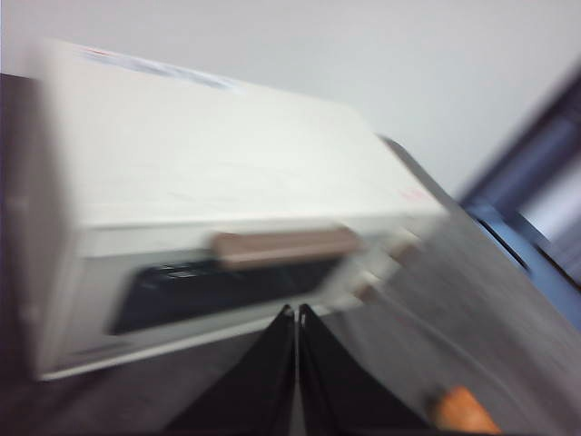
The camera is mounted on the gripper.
How far is the beige bar handle @ column 239, row 252 laterally from where the fingertips are?
1: right 39 millimetres
2: left 39 millimetres
2: left 39 millimetres
Estimate how much forward motion is left before the fingertips draw even with the beige bar handle @ column 239, row 252.
1: 140 millimetres
2: 45 millimetres
3: 79 millimetres
1: 140 millimetres
